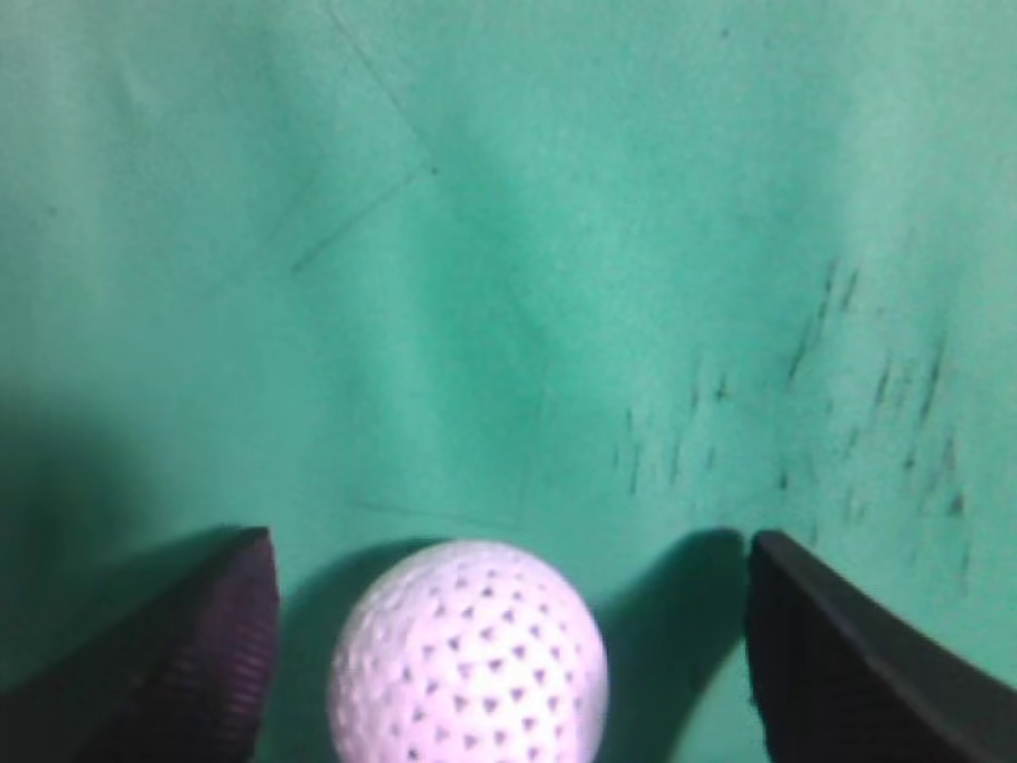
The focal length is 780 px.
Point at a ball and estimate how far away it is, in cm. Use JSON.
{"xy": [471, 658], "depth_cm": 10.9}
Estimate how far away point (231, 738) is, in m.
0.098
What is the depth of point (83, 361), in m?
0.136
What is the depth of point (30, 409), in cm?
13.8
